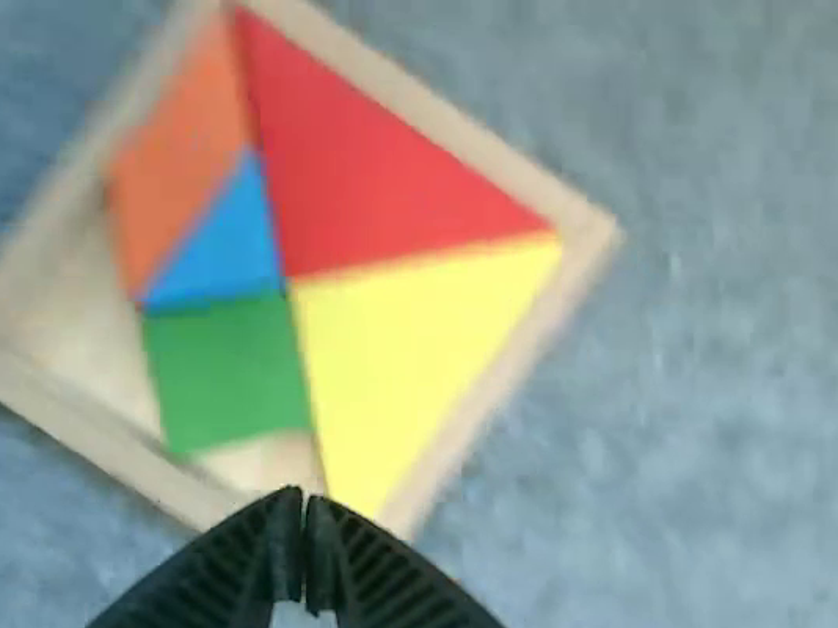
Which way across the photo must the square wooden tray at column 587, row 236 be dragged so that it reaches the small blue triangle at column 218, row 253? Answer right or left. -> left
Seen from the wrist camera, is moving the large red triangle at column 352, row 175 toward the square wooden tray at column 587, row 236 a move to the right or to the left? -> right
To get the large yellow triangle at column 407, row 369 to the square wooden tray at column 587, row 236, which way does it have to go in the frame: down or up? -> up
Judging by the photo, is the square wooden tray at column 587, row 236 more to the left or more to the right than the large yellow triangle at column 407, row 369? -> right
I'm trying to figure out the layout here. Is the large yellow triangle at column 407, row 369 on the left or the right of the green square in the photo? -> right
